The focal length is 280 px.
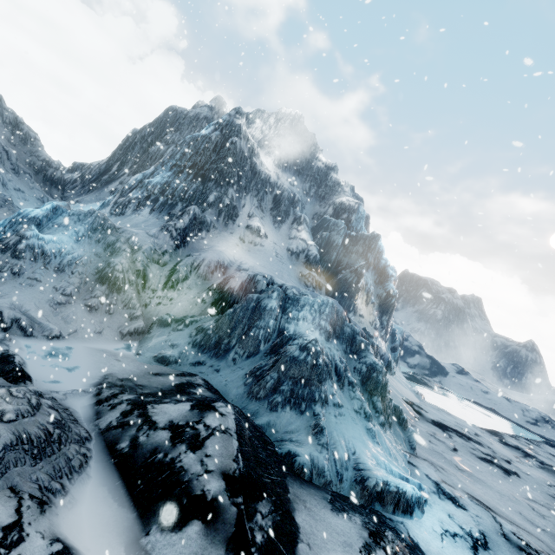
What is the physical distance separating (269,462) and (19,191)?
99.8ft

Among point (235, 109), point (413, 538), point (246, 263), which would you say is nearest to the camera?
point (413, 538)

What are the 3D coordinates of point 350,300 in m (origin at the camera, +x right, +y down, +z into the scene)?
(7.04, 2.21, 26.66)

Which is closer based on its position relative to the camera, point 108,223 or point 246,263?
point 108,223

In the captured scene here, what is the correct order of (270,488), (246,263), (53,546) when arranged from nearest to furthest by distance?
(53,546) < (270,488) < (246,263)

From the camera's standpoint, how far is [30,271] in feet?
36.9

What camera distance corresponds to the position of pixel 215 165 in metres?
25.1

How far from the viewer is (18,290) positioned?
34.6ft

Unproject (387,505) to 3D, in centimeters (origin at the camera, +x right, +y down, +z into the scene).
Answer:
(320, 663, 809)

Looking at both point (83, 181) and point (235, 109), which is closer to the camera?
point (235, 109)

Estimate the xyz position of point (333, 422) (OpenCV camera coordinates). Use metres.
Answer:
(2.05, 5.32, 10.17)

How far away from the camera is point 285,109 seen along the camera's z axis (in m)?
40.2

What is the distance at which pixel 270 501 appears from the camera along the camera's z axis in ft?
19.3

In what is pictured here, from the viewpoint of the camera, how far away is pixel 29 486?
4.62 m

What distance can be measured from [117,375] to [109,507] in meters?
4.58

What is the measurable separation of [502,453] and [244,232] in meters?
25.1

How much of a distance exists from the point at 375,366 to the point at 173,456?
10.2 metres

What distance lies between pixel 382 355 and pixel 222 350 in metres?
11.9

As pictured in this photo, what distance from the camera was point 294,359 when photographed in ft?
35.4

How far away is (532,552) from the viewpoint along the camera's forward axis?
8680 millimetres

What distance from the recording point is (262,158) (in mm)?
34500

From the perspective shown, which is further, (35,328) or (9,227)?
(9,227)

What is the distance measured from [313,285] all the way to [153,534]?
2060 cm
